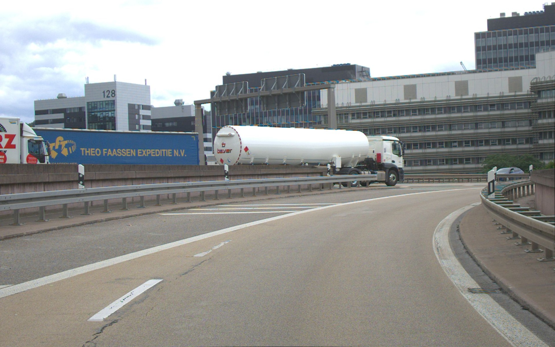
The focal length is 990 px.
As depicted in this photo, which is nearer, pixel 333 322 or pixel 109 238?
pixel 333 322

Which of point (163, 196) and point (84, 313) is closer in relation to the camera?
point (84, 313)

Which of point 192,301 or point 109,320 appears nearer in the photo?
point 109,320

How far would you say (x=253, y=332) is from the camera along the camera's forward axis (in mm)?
8812

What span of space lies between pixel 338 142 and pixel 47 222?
3678 cm

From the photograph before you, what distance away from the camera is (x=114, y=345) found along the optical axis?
8163mm

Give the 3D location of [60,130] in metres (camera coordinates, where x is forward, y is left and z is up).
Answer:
(61.42, 13.32, 2.45)

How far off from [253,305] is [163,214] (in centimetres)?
1558

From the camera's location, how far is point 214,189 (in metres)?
32.5

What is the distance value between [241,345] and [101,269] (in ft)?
18.6

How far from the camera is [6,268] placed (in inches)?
524

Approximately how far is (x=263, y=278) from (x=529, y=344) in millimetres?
4952

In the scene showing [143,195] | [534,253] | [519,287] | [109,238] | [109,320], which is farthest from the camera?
[143,195]

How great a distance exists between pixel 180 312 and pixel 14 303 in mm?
1818

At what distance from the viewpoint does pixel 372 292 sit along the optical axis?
1158cm

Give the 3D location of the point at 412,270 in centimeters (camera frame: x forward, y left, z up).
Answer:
(1385, -192, -140)

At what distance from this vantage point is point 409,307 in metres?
10.4

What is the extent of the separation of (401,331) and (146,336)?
7.54 ft

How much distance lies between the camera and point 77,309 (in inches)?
390

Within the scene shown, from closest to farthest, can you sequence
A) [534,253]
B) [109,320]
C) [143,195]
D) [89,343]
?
[89,343] < [109,320] < [534,253] < [143,195]

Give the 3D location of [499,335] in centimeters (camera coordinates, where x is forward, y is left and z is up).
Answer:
(873, -197, -145)

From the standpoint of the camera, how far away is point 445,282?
493 inches

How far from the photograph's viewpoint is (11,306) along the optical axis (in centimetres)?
1007
